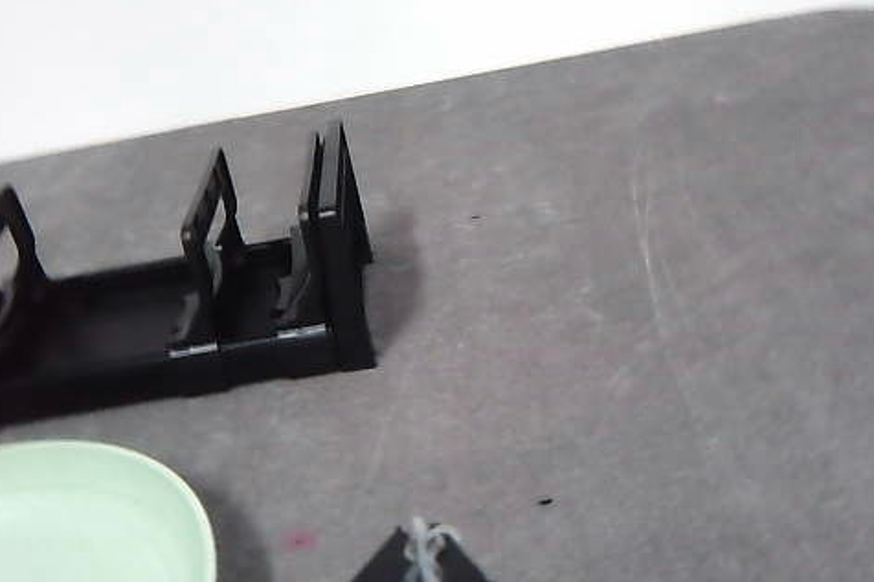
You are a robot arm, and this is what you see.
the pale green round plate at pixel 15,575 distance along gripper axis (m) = 0.146
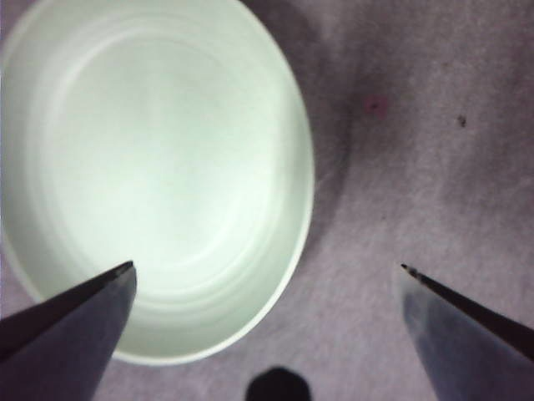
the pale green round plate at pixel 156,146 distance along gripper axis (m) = 0.097
